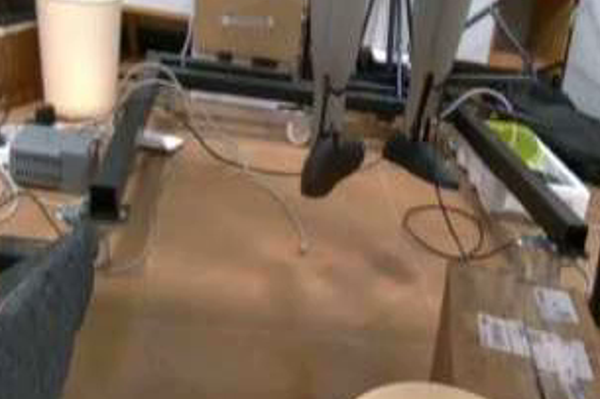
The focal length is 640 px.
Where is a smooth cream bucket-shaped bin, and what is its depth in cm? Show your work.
Location: (79, 10)
Opposite edges: (40, 49), (119, 49)
Size in the image = 119 − 40 = 79 px
Actual size ≈ 21.7 cm
Depth = focal length × actual size / size in the image = 640 × 21.7 / 79 = 175.8 cm
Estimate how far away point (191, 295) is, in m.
1.250
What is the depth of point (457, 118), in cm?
193.3
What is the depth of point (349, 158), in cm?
118.8
